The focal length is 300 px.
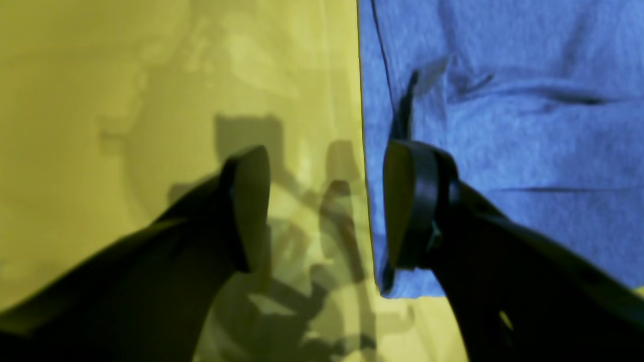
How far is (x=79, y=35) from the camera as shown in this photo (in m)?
0.194

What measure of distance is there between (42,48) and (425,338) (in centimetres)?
30.1

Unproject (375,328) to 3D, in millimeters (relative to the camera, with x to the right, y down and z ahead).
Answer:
(33, 90, 177)

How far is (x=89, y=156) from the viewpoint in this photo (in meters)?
0.187

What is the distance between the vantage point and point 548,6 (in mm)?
200

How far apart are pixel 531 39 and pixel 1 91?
0.345 metres

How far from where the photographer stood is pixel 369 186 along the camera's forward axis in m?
0.182

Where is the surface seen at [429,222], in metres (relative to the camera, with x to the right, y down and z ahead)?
(0.030, 0.011, 0.080)

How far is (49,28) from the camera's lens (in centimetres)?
19.5

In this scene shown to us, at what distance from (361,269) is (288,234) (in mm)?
50

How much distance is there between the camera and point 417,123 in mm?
180

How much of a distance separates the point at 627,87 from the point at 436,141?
0.150 meters

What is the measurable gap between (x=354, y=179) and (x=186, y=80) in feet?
0.402

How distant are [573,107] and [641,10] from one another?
0.094m

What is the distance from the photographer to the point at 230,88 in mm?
189

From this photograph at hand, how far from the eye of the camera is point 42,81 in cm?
19.1

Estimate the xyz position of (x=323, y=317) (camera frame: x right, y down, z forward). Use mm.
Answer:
(1, 83, 178)

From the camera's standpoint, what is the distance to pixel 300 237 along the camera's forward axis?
181mm
